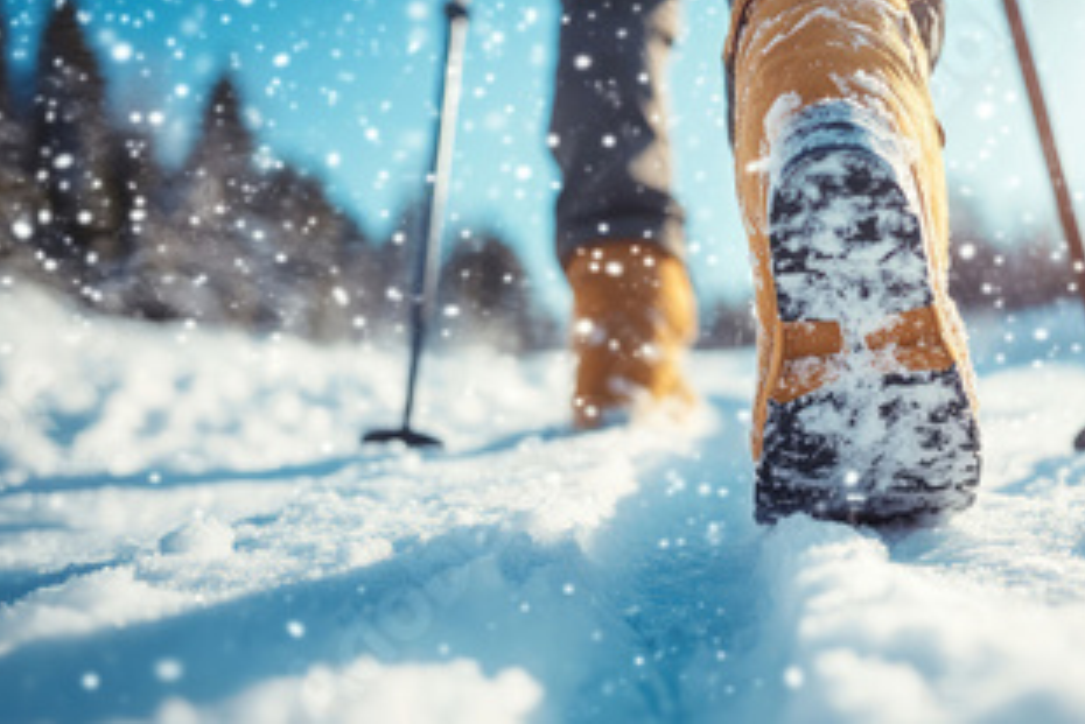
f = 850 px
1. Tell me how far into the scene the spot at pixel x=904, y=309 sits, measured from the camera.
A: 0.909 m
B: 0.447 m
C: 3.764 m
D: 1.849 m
B
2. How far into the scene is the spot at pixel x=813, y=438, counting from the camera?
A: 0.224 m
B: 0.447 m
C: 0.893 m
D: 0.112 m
B
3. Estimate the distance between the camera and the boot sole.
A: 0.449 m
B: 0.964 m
A
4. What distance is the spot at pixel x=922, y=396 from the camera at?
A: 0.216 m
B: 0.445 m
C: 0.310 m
B
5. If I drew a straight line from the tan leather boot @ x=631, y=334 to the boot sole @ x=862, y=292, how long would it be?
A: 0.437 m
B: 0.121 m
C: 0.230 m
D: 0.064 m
A
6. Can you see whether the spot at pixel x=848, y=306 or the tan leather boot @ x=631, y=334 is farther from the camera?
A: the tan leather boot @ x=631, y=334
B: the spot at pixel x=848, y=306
A
